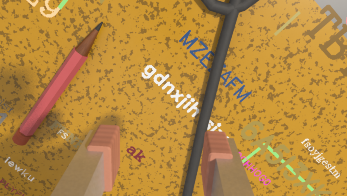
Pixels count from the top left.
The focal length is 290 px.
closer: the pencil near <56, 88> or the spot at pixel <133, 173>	The pencil near <56, 88>.
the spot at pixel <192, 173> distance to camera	7.7 in.
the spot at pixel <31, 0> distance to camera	6.6 in.
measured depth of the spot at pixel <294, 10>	6.4 in.
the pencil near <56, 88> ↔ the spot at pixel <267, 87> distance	5.2 in.
